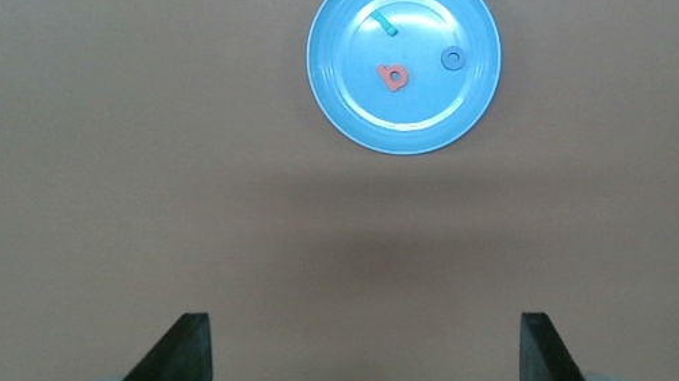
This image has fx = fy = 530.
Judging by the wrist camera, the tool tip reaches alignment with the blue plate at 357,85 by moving up.
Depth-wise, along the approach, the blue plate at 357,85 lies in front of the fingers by 39.8 centimetres.
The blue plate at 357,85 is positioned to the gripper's left.
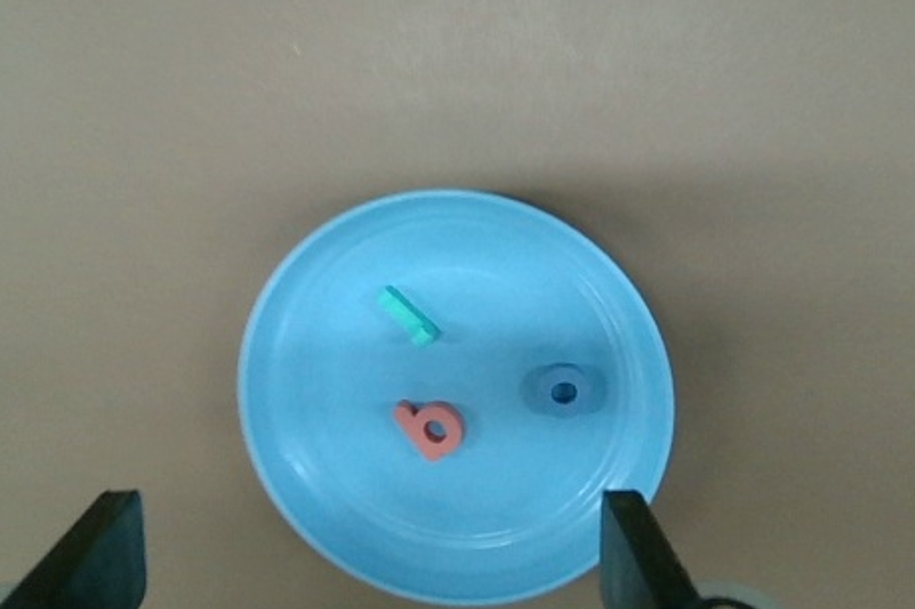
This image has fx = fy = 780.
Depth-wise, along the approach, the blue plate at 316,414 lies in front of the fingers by 20.5 centimetres.
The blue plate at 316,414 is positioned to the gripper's left.
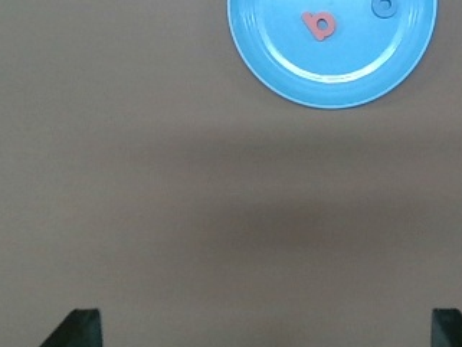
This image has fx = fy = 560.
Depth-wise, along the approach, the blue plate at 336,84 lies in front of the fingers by 39.5 centimetres.
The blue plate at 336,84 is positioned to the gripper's right.
